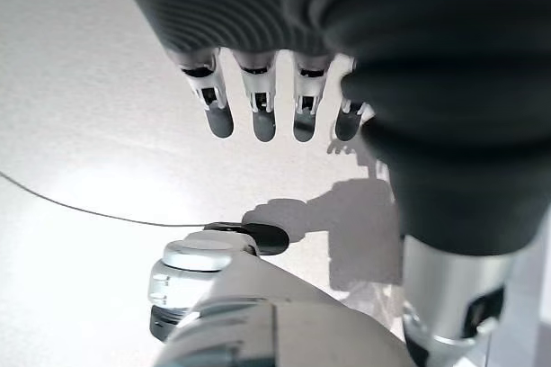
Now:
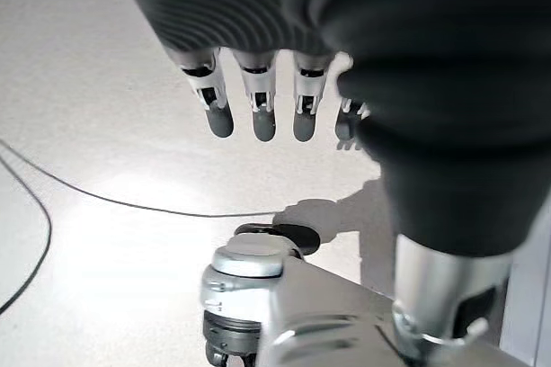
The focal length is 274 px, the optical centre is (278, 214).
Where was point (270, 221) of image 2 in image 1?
[239, 220]
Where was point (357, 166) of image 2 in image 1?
[328, 167]
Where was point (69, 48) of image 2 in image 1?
[34, 39]
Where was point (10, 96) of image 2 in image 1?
out of view
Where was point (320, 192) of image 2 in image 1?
[290, 192]
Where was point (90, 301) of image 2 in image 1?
[48, 300]
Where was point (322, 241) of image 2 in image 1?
[291, 240]
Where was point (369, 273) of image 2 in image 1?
[338, 273]
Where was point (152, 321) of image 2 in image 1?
[114, 321]
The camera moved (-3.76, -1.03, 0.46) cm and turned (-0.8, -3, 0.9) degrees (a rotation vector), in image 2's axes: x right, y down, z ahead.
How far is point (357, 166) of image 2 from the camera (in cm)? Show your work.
Same point in image 1: (328, 167)
Lens distortion: small
Without the rotation = (328, 167) rotated by (0.8, 3, -0.9) degrees = (342, 162)
Disparity in x = 342 - 357 = -15 px
Pixels from centre = 342 - 278 = 64 px
Depth = (focal length · move right - pixels from centre · move ahead) / disparity = (274 · (-3.76) - 64 · 0.46) / (-15) = (-1030.24 - 29.44) / (-15) = -1059.68 / (-15) = 70.6 cm
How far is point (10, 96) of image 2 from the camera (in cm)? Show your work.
Same point in image 1: out of view, so can't triangulate
Estimated depth ≈ 58.3 cm
